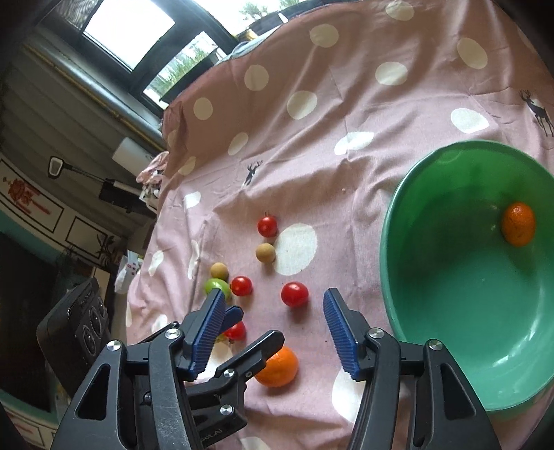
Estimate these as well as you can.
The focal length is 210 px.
[request] Compute the depth of point (253, 76) in camera coordinates. (Unit: meters) Roughly is fine.
[reply] 0.41 meters
[request] Please determine how far apart point (253, 76) and point (305, 297) are. (Unit: meters) Roughly is fine.
[reply] 0.50 meters
[request] Please determine how far apart point (387, 242) and point (114, 263) are. (Unit: meters) Roughly is fine.
[reply] 2.43 meters
[request] What is the distance between the camera and point (114, 263) in meters? Roughly is fine.
[reply] 1.77 meters
[request] Which of the two, point (439, 321) or point (305, 297), is further from the camera?
[reply] point (305, 297)
[request] In terms of distance to the camera, which is greater: point (429, 240) or point (434, 161)?
[reply] point (429, 240)
[request] At what distance from the camera does point (387, 242) appear in meters? Roughly is fine.
[reply] 0.13 meters
